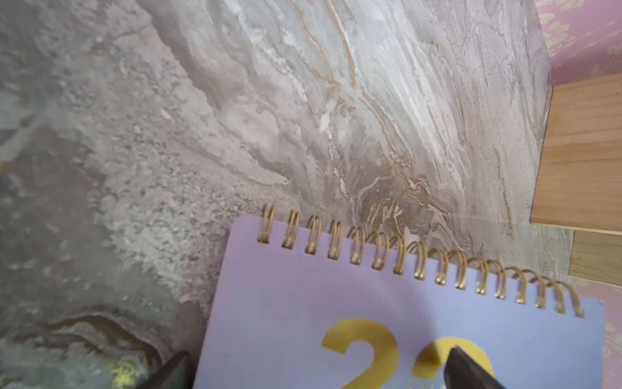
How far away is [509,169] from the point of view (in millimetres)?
299

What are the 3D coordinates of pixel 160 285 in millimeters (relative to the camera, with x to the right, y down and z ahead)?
(-50, 28, 91)

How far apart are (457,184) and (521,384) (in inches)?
5.88

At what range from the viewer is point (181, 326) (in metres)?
0.095

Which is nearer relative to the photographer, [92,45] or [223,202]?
[92,45]

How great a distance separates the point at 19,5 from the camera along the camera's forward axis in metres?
0.071

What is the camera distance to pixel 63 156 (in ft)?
0.250

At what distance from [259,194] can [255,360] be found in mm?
57

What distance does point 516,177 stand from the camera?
31.6cm

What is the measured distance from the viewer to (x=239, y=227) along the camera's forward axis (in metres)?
0.097

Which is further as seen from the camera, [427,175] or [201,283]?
[427,175]

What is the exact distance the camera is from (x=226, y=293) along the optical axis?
92 millimetres

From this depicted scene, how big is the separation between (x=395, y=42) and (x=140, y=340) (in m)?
0.180

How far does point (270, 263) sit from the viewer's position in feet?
0.315

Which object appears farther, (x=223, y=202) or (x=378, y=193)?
(x=378, y=193)

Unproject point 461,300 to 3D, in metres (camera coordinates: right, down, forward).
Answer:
(0.060, 0.040, 0.104)

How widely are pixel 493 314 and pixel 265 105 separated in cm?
12.0

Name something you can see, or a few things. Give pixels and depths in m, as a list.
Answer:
- cover (355, 307): 0.097 m
